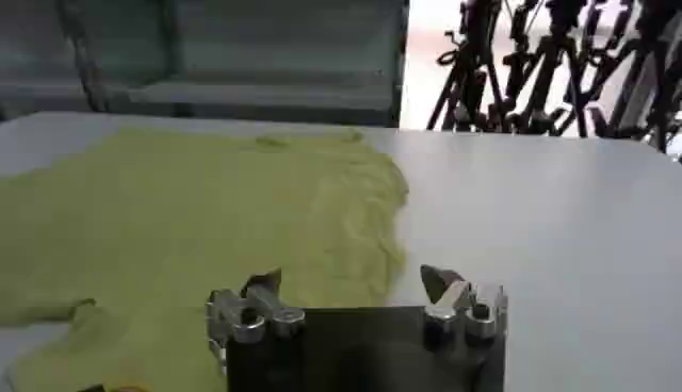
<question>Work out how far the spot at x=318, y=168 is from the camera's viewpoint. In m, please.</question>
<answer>0.500 m</answer>
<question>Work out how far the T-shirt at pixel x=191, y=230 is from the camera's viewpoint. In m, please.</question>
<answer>0.365 m</answer>
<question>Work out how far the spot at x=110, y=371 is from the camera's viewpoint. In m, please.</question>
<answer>0.225 m</answer>
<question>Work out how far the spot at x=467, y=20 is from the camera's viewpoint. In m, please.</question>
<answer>1.105 m</answer>
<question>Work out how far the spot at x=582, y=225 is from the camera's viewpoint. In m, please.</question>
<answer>0.377 m</answer>
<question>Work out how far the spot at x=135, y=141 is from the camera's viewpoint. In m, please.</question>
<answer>0.590 m</answer>
